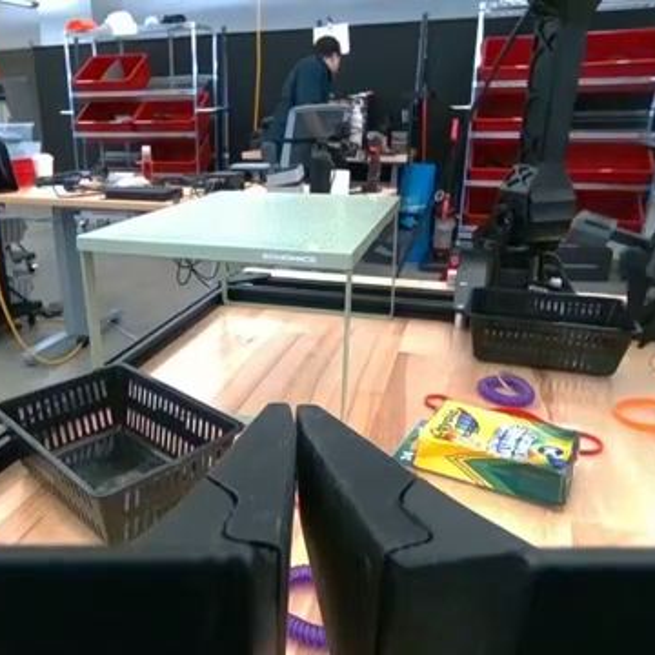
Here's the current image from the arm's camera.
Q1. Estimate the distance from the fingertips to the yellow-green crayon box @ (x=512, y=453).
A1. The yellow-green crayon box @ (x=512, y=453) is 346 millimetres away.

